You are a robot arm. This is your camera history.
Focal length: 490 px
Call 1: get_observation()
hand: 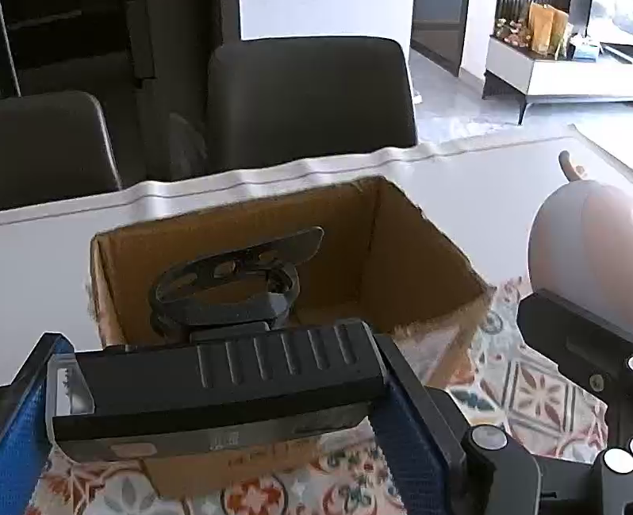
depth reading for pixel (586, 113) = 272.4 cm
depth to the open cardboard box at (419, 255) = 35.9 cm
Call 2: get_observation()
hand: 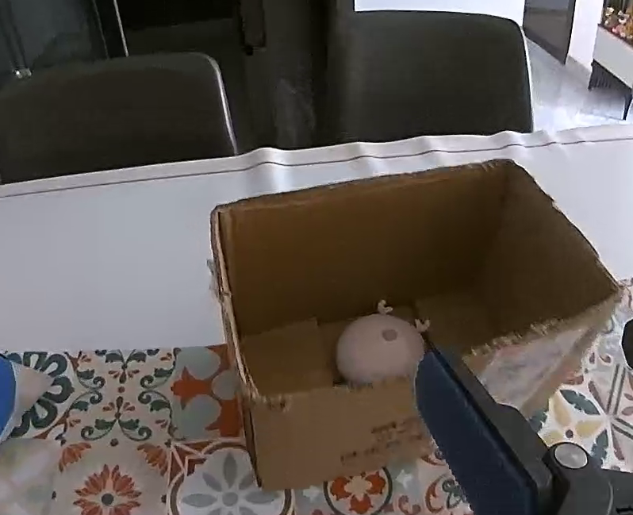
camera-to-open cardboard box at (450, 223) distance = 37.5 cm
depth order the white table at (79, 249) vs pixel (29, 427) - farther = the white table at (79, 249)
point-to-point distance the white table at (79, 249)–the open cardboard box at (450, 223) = 39.0 cm
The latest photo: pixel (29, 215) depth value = 54.0 cm
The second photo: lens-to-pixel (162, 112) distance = 62.3 cm
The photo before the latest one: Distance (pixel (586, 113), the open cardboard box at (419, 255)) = 304.5 cm
